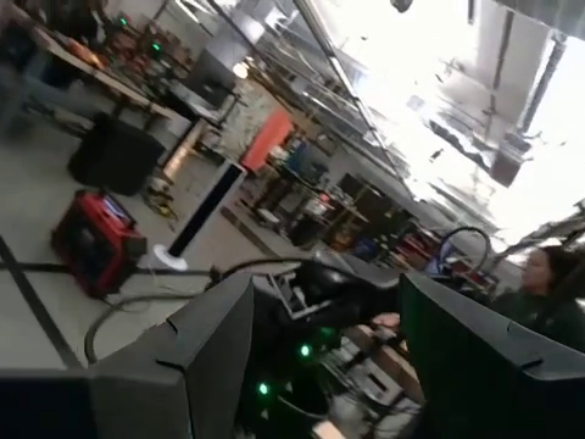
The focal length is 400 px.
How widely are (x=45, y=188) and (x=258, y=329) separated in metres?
2.964

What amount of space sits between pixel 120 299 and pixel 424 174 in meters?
4.214

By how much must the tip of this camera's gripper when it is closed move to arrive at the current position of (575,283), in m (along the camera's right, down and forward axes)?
(1.041, 0.218, 1.333)

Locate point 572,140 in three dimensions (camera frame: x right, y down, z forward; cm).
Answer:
(245.3, -68.9, 341.7)

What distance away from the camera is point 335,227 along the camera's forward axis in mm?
5529

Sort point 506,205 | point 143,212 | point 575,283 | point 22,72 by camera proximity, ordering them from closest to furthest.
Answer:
point 575,283, point 22,72, point 143,212, point 506,205

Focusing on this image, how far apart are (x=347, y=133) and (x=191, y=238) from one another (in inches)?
123.08

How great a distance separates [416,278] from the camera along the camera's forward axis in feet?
0.320

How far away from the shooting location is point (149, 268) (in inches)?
109.14

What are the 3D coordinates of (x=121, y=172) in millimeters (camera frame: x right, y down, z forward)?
(-1472, -403, 3397)

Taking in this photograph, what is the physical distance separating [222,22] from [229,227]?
2674 millimetres

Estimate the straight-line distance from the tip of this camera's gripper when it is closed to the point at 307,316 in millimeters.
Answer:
258

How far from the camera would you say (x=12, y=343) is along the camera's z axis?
60.77 inches

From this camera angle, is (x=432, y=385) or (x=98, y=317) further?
(x=98, y=317)

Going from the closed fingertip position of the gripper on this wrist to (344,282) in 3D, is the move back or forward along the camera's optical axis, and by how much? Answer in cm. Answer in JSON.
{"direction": "forward", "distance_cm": 26.2}

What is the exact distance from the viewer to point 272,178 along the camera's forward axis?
5.643 meters

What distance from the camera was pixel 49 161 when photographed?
10.443 ft

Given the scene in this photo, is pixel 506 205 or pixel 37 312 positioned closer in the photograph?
pixel 37 312

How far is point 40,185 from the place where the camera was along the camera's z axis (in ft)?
9.062

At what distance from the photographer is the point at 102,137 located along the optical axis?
10.502 feet

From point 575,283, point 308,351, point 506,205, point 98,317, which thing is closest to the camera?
point 308,351

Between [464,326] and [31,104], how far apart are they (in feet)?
12.972

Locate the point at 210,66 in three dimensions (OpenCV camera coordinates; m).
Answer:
(-0.763, -1.419, 3.670)

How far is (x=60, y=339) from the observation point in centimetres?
170.6

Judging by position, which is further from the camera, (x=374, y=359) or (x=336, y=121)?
(x=336, y=121)

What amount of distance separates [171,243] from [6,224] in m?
1.335

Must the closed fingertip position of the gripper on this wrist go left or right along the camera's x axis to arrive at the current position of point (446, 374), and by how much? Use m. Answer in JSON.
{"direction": "right", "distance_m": 0.020}
